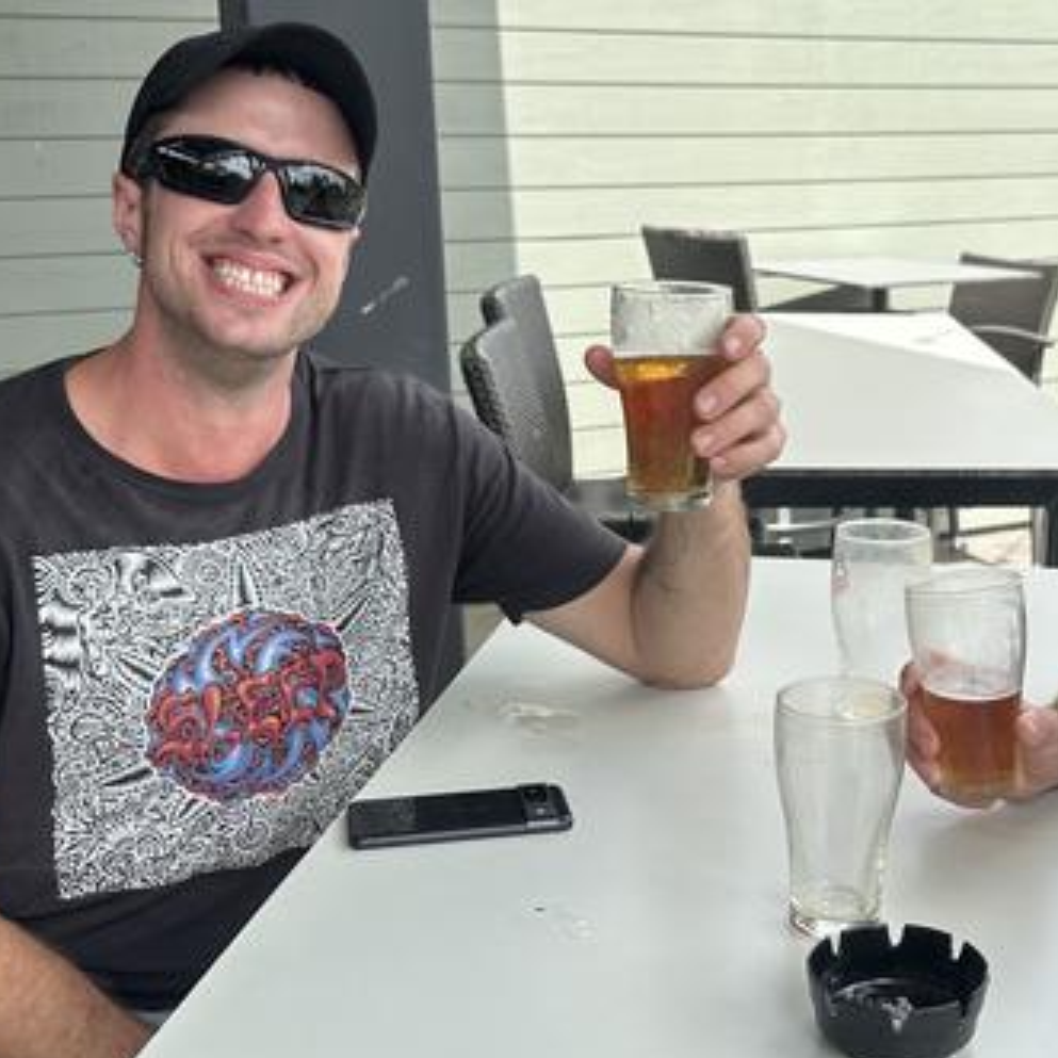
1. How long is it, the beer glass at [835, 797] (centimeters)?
Approximately 14.6 cm.
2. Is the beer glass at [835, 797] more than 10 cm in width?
no
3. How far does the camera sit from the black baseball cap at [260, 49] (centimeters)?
The black baseball cap at [260, 49] sits about 163.7 cm away.
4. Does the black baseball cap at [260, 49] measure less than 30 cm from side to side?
yes
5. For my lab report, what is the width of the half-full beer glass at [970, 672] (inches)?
About 2.5 in.
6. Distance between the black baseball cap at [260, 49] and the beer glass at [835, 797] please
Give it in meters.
I'd say 0.719 m.
